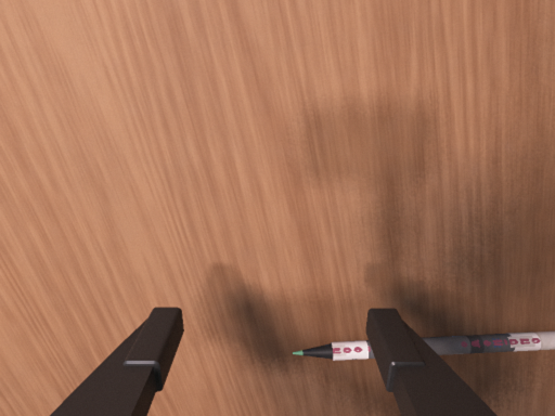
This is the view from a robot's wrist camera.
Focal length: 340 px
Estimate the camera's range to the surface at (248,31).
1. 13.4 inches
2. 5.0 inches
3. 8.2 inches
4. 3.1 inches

2

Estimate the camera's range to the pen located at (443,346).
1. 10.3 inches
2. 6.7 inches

2

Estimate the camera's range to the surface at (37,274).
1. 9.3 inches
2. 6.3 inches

2

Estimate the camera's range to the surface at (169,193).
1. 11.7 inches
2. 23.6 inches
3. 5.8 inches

3

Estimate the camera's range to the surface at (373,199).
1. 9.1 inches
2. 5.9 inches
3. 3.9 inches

2

